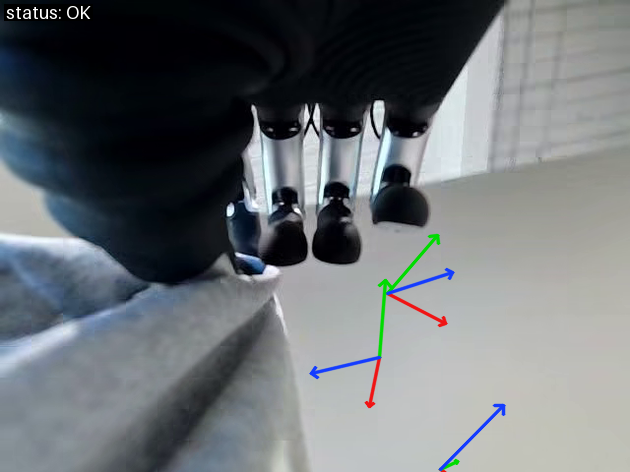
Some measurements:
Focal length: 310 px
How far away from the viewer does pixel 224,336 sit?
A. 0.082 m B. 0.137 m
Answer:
A.
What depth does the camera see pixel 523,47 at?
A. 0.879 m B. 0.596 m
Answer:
A.
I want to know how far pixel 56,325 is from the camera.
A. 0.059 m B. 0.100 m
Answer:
B.
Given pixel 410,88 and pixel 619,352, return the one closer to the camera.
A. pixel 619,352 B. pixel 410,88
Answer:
B.
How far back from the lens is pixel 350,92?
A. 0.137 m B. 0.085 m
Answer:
B.
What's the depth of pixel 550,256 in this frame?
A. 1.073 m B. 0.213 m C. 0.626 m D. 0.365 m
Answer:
C.
